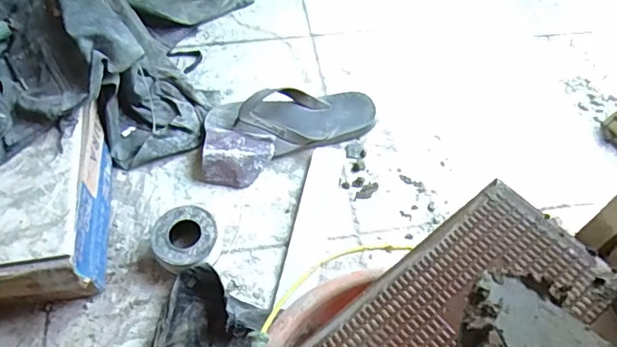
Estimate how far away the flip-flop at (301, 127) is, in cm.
77.5
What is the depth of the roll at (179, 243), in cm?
66.8
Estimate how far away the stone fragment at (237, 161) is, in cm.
74.7
